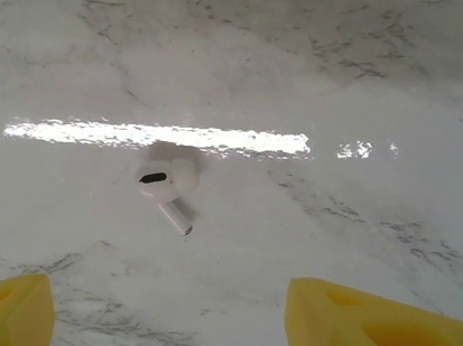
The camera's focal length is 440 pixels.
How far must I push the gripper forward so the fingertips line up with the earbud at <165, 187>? 0.061 m
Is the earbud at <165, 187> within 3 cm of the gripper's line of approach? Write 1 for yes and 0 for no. 1
